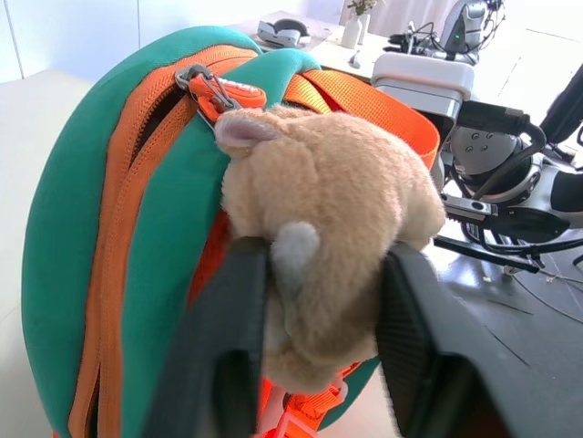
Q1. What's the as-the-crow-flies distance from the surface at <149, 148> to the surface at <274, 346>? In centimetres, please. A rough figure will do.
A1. About 6 cm, straight-line.

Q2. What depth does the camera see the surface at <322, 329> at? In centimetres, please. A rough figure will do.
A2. I'd estimate 8 cm.

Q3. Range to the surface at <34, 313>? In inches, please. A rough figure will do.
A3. The depth is 4 in.

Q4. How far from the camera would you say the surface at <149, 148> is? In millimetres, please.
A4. Around 103 mm.

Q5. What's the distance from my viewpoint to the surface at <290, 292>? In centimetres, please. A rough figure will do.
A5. It's about 8 cm away.

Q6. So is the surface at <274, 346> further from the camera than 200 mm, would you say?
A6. No.

